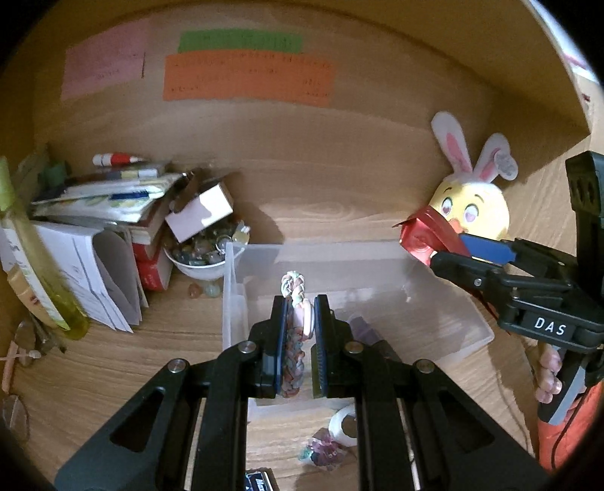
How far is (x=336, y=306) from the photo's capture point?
0.918ft

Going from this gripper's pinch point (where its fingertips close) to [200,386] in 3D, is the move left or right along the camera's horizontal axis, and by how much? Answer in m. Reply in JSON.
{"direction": "left", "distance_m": 0.035}

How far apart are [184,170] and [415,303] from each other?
0.363 m

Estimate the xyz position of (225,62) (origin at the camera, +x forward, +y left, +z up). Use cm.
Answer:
(19.4, 8.8, 20.8)

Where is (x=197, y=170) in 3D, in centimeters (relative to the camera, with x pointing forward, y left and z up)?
(23.3, 11.7, 8.3)

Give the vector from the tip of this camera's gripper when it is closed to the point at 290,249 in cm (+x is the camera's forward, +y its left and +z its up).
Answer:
(11.0, 1.2, 3.0)

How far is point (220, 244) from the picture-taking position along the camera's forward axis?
0.251 metres

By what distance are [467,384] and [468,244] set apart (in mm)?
185

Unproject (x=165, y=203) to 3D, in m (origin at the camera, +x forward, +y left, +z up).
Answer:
(0.222, 0.150, 0.046)

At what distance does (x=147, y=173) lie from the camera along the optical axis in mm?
206

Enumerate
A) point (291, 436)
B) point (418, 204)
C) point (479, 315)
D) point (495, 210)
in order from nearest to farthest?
1. point (291, 436)
2. point (479, 315)
3. point (495, 210)
4. point (418, 204)

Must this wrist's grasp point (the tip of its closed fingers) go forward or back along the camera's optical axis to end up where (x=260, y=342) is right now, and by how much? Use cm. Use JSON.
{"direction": "back", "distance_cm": 4.5}

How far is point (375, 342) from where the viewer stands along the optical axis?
215mm

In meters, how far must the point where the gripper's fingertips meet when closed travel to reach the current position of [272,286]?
0.144

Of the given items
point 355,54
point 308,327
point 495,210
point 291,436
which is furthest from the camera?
point 495,210

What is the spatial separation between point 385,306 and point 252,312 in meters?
0.172

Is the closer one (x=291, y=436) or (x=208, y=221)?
(x=291, y=436)

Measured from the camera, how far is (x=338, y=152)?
0.975ft

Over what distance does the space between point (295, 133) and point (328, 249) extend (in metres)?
0.151

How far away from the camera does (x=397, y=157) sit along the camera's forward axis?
31.7cm

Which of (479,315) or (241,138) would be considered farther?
(241,138)

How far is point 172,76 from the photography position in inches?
7.34

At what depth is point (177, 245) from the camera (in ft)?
0.779

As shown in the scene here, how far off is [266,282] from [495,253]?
240mm

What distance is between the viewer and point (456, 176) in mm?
297

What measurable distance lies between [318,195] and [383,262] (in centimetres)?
13.3

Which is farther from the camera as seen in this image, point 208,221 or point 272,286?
point 272,286
